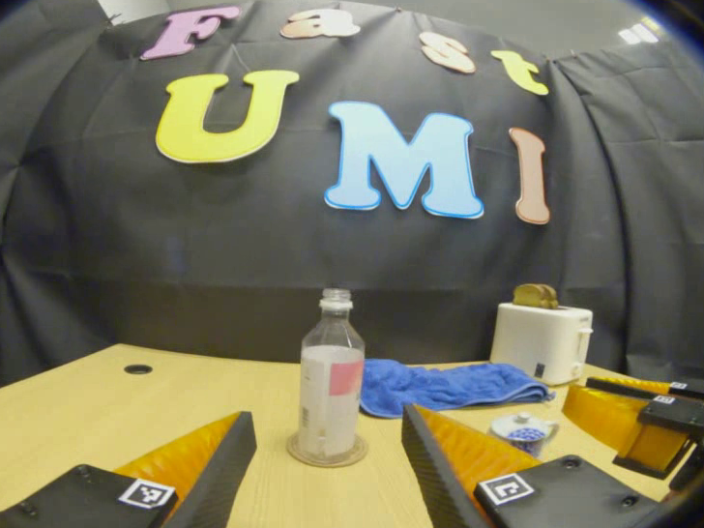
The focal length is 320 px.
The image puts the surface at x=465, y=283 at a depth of 70.8 centimetres.
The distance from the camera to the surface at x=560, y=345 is 49.6 centimetres.
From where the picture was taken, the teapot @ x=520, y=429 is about 20.8 centimetres away.
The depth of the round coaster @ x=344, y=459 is 27.0 centimetres.
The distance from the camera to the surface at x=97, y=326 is 56.7 centimetres.
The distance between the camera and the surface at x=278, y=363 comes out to 63.3 centimetres.
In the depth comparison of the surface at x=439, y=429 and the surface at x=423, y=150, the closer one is the surface at x=439, y=429.
